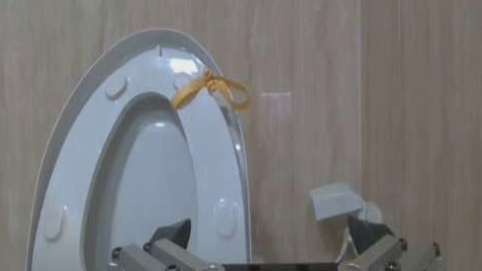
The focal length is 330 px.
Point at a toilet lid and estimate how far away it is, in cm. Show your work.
Location: (132, 166)
Edge pixels: (35, 193), (248, 193)
Size in the image = 248 - 35 = 213 px
Physical size ≈ 38.4 cm
Depth = focal length · physical size / size in the image = 330 · 38.4 / 213 = 59.5 cm
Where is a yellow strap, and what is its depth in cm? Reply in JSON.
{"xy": [211, 82], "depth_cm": 61.8}
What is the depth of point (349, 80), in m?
0.89
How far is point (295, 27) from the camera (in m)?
0.89
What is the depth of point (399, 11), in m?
0.65
